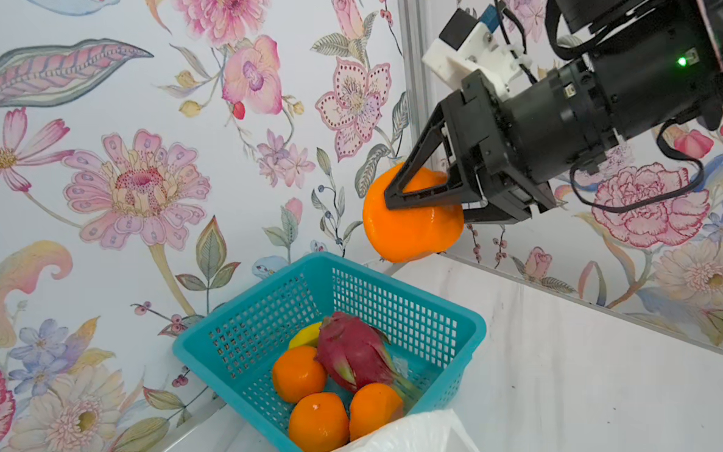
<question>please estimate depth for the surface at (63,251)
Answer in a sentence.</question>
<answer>The camera sees the surface at (63,251) at a depth of 51.0 cm.</answer>
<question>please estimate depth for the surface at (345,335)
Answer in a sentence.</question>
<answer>The camera sees the surface at (345,335) at a depth of 54.2 cm.</answer>
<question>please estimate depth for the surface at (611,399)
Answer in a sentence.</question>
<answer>The camera sees the surface at (611,399) at a depth of 47.2 cm.</answer>
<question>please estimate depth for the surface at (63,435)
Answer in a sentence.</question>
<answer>The camera sees the surface at (63,435) at a depth of 53.8 cm.</answer>
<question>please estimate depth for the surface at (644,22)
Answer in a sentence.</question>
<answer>The camera sees the surface at (644,22) at a depth of 20.7 cm.</answer>
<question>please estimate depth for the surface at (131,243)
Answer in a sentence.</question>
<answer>The camera sees the surface at (131,243) at a depth of 55.5 cm.</answer>
